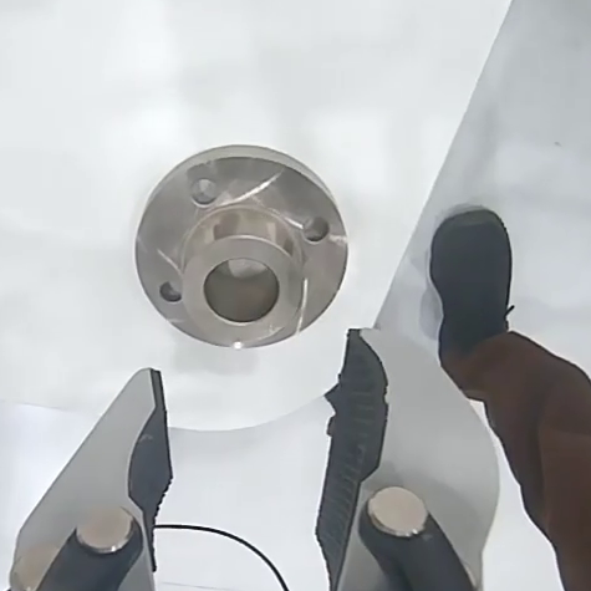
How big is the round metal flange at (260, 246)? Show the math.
Real size ≈ 5.6 cm
Opposite edges: (134, 246), (347, 246)
Size in pixels = 347 − 134 = 213 px
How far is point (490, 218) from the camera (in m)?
0.790
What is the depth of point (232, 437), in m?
1.037
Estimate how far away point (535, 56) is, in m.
0.703
